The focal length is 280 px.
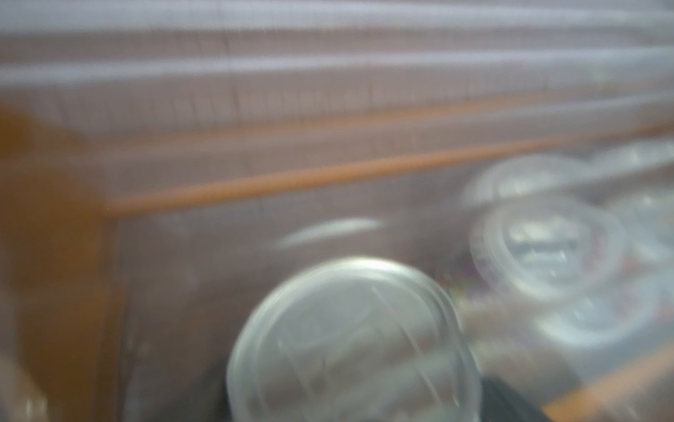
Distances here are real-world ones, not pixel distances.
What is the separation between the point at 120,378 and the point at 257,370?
105mm

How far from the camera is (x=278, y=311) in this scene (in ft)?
0.294

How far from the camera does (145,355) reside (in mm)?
146

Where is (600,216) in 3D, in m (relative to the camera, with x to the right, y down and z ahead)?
(0.117, 0.002, 0.118)

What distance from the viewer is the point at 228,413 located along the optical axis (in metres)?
0.082

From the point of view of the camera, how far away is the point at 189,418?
71 millimetres

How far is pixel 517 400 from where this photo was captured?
7.2 centimetres

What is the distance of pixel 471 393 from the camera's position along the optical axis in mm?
77

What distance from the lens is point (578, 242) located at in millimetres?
113

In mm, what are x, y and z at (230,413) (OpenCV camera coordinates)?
(-31, 55, 82)

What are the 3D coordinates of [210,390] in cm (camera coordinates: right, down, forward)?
(-3.6, 4.8, 8.1)

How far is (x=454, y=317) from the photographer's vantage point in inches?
3.40

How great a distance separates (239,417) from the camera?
7.5 cm
